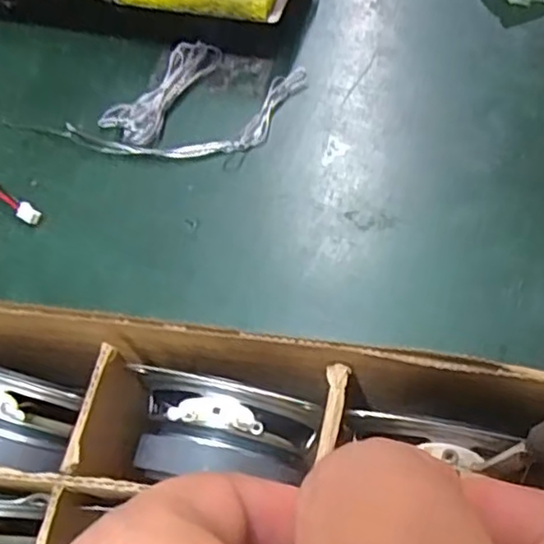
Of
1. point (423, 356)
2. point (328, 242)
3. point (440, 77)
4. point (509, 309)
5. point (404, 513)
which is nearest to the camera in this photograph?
point (404, 513)

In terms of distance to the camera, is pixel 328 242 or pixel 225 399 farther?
pixel 328 242

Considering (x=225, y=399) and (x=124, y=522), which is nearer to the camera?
(x=124, y=522)

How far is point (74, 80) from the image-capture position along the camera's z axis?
0.980 ft

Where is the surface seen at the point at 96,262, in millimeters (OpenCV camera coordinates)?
(-62, -2, 245)

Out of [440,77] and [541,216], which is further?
[440,77]

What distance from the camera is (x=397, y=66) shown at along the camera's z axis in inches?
11.17

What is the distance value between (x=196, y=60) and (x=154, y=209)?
0.075 metres

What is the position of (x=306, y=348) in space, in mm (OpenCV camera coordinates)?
(8, 18, 151)

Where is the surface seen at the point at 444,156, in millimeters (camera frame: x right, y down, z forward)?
(68, -45, 256)

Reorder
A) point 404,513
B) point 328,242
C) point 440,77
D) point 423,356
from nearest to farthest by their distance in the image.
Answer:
point 404,513
point 423,356
point 328,242
point 440,77

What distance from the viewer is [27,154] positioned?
277mm

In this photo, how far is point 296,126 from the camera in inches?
10.73

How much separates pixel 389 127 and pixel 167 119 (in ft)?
0.292

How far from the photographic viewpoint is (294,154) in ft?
0.869

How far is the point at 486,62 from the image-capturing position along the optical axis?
0.282 metres

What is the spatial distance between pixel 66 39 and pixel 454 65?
171 mm

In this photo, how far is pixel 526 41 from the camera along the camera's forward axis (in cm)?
28.8

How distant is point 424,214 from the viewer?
0.792ft

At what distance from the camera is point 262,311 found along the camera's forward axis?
225 millimetres

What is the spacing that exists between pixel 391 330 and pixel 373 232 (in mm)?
40

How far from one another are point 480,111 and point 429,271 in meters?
0.083

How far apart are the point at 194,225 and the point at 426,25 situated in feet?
0.458
